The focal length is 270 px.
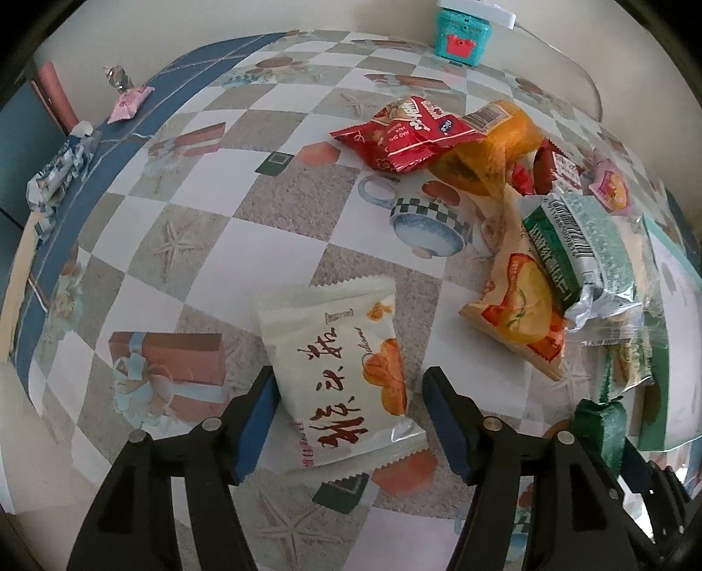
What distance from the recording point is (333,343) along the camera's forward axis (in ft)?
0.366

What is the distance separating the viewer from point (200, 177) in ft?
0.558

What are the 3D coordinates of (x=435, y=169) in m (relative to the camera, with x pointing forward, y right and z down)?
(0.171, 0.061, -0.095)

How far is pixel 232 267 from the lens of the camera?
5.69 inches

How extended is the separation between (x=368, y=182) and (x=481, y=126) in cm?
9.2

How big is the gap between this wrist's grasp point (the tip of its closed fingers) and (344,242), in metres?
0.071

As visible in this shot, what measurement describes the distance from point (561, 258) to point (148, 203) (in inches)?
10.96

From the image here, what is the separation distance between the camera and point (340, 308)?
0.395ft

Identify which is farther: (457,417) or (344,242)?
(344,242)

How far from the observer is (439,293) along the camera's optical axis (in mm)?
140

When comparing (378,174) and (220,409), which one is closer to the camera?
(220,409)

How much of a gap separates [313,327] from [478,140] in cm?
15.8

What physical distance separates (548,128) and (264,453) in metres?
0.417

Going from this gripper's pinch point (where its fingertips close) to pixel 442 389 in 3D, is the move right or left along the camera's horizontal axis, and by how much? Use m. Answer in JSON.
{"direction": "right", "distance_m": 0.036}

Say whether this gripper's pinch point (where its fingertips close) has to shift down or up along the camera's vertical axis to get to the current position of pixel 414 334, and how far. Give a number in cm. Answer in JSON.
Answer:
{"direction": "up", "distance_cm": 1.8}

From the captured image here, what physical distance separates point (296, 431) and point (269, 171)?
0.165 metres

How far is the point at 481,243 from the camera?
5.96 inches

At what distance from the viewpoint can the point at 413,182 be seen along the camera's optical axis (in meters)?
0.166

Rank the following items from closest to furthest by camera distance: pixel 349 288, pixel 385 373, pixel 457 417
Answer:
pixel 457 417
pixel 385 373
pixel 349 288

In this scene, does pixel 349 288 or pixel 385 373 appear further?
pixel 349 288

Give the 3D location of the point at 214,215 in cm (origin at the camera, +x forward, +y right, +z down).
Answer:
(15.7, -9.0, -5.7)

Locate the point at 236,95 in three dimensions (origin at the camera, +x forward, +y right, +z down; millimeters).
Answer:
(215, -126, -228)

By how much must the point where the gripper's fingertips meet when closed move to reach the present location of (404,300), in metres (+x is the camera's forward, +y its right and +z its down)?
(0.008, 0.029, -0.035)

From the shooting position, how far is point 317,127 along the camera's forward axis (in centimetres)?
18.7

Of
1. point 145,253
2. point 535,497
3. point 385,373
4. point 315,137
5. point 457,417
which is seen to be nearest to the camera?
point 535,497

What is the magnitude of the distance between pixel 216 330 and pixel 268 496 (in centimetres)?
9.1

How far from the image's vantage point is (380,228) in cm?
15.3
